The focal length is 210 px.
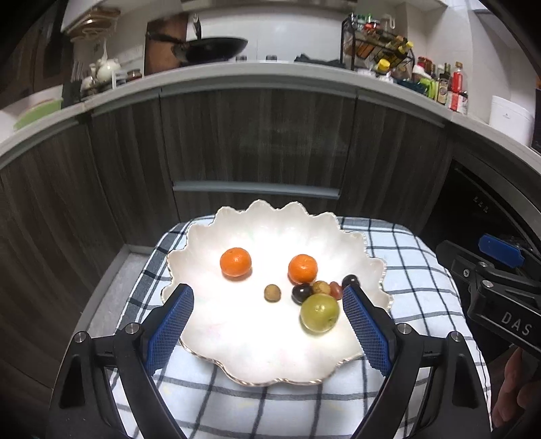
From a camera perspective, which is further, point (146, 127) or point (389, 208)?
point (389, 208)

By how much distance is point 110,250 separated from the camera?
2.545 ft

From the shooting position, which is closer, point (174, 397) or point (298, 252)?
point (174, 397)

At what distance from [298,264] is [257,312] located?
3.37 inches

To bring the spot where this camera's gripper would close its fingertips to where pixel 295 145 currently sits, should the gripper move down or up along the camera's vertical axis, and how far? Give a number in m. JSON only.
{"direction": "up", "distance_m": 0.285}

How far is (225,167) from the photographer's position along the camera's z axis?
0.631 meters

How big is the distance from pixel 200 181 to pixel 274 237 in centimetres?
43.7

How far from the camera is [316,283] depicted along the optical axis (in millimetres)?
273

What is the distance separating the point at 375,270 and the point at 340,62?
75.2cm

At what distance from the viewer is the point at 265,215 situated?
1.146 ft

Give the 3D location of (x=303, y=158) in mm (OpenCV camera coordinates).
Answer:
(105, -216, 599)

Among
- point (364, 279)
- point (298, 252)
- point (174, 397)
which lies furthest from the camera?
point (298, 252)

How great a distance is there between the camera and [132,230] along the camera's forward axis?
82.9 cm

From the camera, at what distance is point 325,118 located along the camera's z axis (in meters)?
0.513

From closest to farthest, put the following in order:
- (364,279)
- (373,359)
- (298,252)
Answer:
1. (373,359)
2. (364,279)
3. (298,252)

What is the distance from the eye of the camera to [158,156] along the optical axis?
1.988 feet

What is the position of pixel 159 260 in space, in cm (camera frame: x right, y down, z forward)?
(-18.4, 5.1, 31.5)

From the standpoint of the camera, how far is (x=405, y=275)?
30.9cm

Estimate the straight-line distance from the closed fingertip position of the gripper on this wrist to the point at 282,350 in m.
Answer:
0.136

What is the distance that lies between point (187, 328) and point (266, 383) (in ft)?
0.322

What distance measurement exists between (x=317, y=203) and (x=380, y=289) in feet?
1.619

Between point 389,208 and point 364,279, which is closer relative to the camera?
point 364,279

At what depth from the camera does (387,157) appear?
1.838ft

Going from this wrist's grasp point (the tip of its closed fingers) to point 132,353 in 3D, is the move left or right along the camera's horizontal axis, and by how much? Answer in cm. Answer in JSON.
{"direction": "left", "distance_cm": 4.9}

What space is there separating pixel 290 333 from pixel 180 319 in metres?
0.182

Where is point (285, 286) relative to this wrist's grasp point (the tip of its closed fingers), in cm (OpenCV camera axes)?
(2.5, 4.7, 16.2)

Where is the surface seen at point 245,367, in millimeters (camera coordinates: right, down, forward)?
(-23, 136, 172)
